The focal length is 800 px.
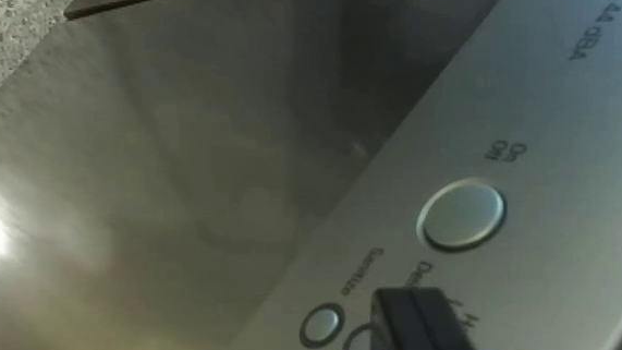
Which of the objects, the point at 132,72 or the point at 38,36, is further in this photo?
the point at 38,36

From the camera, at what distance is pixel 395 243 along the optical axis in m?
0.207

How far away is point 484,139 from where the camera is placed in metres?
0.217

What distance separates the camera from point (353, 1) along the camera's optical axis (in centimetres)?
36.2

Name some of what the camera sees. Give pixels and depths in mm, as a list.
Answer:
- smaller Sanitize button [321,325]: 201 mm

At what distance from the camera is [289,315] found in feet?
0.689

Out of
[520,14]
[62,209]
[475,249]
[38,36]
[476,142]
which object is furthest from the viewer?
[38,36]

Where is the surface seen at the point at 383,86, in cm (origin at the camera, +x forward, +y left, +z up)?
(29.5, -2.6, 3.2)

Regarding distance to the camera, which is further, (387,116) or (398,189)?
(387,116)

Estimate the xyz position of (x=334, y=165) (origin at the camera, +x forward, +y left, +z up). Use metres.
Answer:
(0.285, -0.008, 0.003)

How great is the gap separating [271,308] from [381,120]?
0.092 meters

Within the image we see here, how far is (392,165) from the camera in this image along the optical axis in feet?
0.758

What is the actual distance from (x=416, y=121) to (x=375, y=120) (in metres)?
0.047

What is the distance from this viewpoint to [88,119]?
1.700 ft

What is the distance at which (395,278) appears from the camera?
199 mm

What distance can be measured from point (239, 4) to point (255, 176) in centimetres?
17.3

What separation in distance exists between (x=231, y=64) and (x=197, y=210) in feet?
0.345

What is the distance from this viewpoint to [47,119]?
59.3 centimetres
